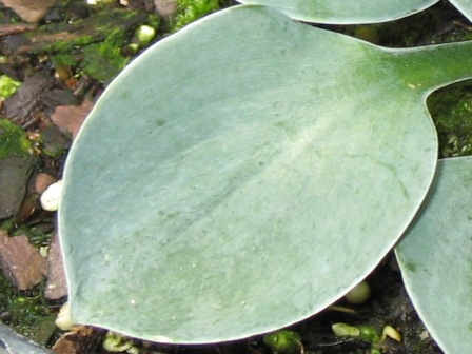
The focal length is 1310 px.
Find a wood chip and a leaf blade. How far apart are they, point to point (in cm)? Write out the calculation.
Wood chip: at (55, 272), depth ≈ 28.9 cm
Leaf blade: at (239, 180), depth ≈ 24.6 cm
Difference across the image ≈ 4.5 cm
Depth difference = 28.9 − 24.6 = 4.3 cm
Straight-line distance = √(difference across the image² + depth difference²) = √(4.5² + 4.3²) = 6.2 cm
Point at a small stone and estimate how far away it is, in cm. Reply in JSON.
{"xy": [52, 197], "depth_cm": 29.6}
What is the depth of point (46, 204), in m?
0.296
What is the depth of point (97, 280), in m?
0.236
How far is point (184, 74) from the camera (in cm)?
24.6
